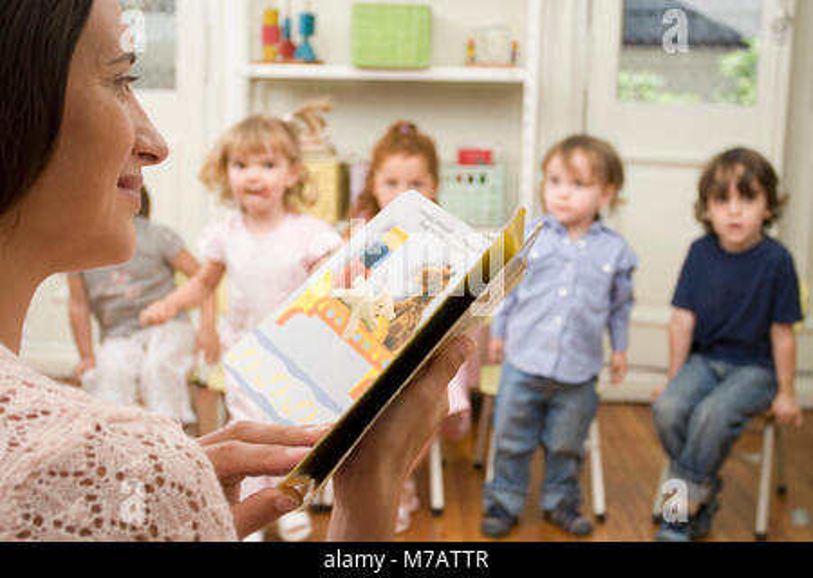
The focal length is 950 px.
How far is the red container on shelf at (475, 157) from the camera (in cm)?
290.4
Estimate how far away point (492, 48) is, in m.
2.930
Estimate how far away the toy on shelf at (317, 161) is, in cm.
279.1
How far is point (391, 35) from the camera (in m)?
2.801
